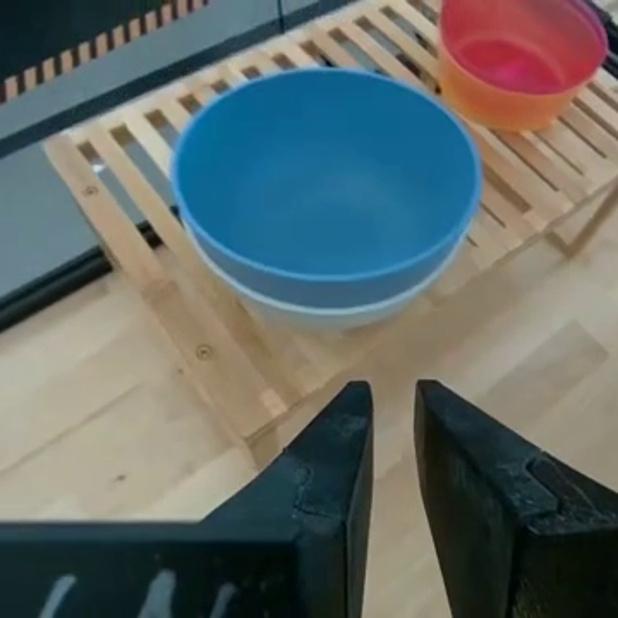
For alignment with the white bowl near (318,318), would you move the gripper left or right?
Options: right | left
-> left
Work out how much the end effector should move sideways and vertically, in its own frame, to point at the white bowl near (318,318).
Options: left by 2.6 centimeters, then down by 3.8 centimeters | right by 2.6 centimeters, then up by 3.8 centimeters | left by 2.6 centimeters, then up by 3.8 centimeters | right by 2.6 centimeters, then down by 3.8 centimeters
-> left by 2.6 centimeters, then down by 3.8 centimeters
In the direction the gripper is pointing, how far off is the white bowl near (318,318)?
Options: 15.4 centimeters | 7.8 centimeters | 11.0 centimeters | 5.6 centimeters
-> 15.4 centimeters
